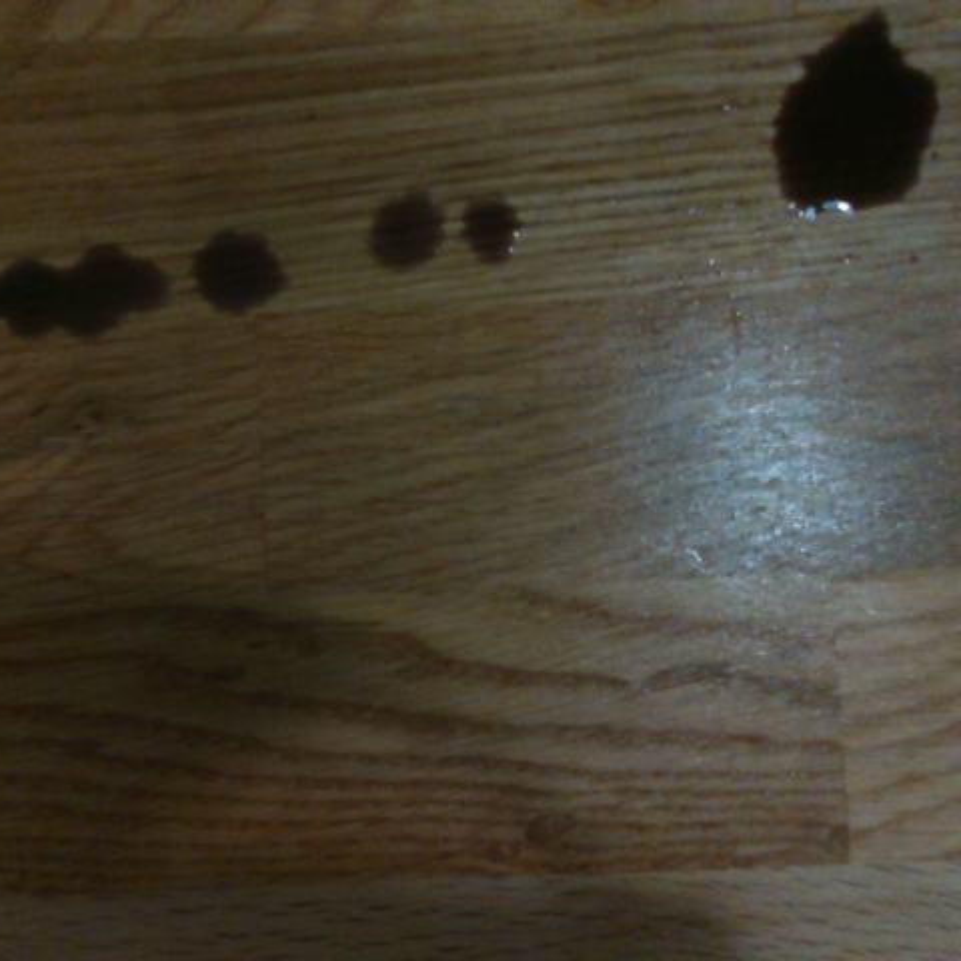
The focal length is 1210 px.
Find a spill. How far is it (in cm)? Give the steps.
Pixel: (855, 119)
Edge pixels: (781, 182), (925, 74)
Apparent size = sqrt((925 - 781)^2 + (182 - 74)^2) = 180 px
Physical size ≈ 3.1 cm
Distance from the camera = focal length * physical size / apparent size = 1210 * 3.1 / 180 = 20.8 cm
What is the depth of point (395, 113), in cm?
21.1
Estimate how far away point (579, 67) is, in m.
0.211
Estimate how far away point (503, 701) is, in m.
0.207
